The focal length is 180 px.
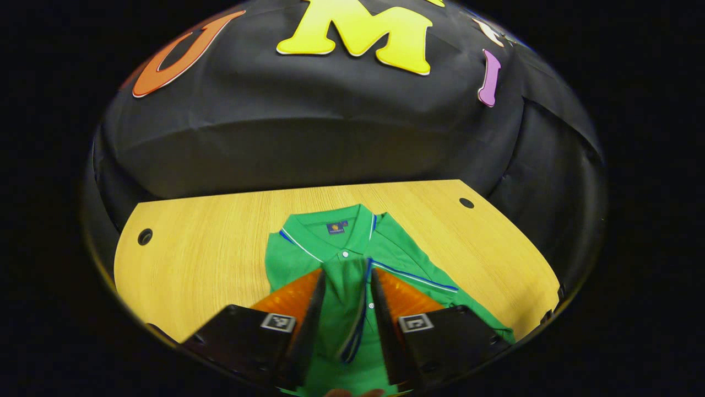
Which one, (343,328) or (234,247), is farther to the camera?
(234,247)

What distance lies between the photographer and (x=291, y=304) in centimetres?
8.6

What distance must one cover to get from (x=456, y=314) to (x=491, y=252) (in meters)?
0.32

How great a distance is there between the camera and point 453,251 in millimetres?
271

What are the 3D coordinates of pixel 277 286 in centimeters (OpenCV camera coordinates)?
(-9.1, 11.8, 18.0)

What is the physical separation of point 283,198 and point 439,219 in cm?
34.1

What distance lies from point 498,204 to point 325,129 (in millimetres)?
818

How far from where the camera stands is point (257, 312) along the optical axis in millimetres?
63

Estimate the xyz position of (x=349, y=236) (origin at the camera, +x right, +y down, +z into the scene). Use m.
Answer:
(-0.004, 0.062, 0.279)

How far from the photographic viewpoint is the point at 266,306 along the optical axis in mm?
79

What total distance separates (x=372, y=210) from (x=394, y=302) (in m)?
0.27

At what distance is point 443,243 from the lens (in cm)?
28.7

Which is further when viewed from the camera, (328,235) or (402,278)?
(328,235)

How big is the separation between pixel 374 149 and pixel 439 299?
355 millimetres

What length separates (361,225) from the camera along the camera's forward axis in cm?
30.1

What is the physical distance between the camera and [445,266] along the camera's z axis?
0.24 metres

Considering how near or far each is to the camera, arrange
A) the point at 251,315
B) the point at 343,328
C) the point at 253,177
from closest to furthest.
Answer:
the point at 251,315, the point at 343,328, the point at 253,177

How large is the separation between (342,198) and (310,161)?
111 millimetres

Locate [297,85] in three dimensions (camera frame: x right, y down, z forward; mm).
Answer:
(-98, -239, 241)

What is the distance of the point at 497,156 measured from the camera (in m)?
0.52

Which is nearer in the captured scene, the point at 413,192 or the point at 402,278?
the point at 402,278

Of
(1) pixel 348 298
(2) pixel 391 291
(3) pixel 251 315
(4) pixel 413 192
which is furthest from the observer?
(4) pixel 413 192

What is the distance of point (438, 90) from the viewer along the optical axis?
0.31 meters
